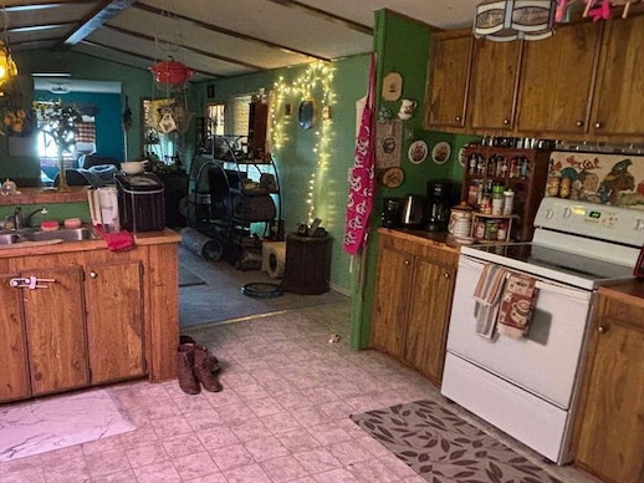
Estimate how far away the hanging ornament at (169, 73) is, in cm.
410.5
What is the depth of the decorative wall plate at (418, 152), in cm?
376.8
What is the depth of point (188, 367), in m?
3.355
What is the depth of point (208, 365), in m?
3.385
